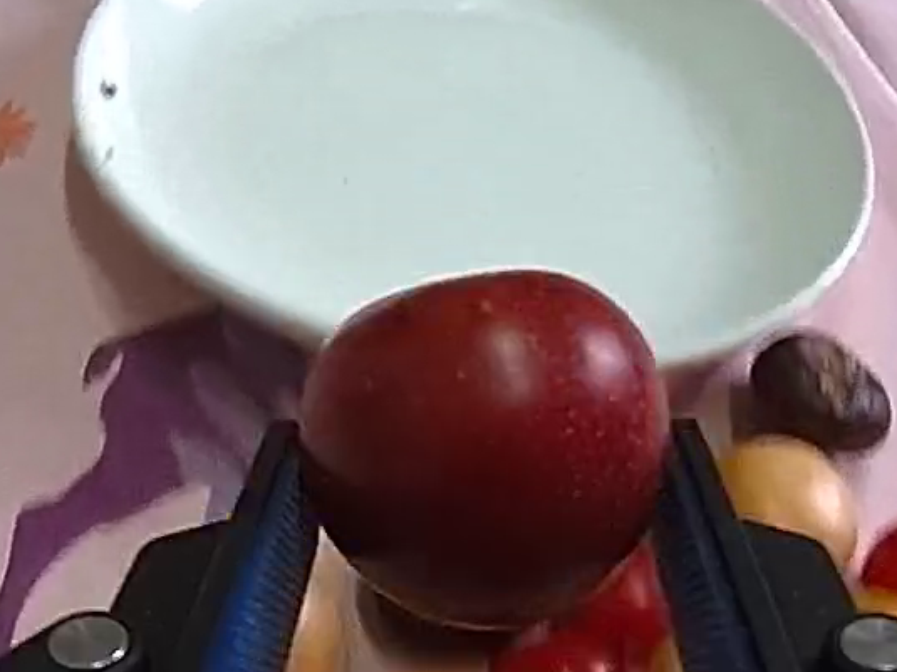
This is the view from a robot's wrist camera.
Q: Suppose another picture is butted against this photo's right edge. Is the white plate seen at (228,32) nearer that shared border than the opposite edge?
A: No.
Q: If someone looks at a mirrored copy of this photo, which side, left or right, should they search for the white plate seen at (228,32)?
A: Right.
